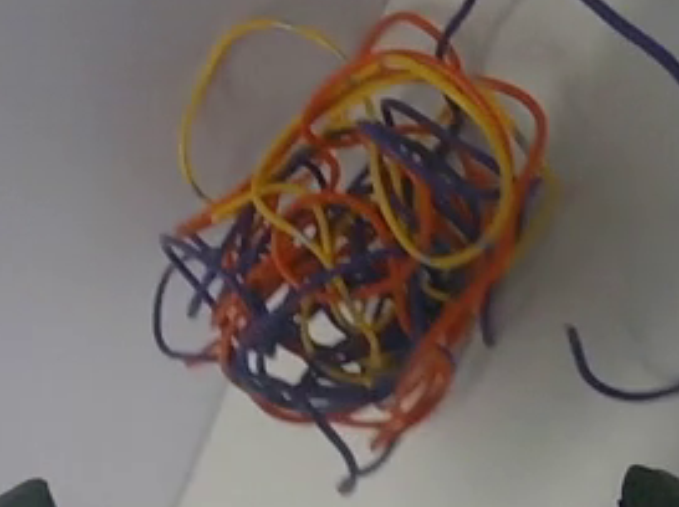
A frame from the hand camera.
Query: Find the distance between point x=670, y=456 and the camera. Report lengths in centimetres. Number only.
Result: 19.8
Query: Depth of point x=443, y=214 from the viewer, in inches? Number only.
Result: 7.2
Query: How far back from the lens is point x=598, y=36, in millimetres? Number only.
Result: 210
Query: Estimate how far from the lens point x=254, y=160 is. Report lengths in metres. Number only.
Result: 0.246
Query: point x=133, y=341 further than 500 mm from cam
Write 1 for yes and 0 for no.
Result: 0
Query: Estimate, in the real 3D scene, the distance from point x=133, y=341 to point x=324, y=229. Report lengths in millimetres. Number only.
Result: 110
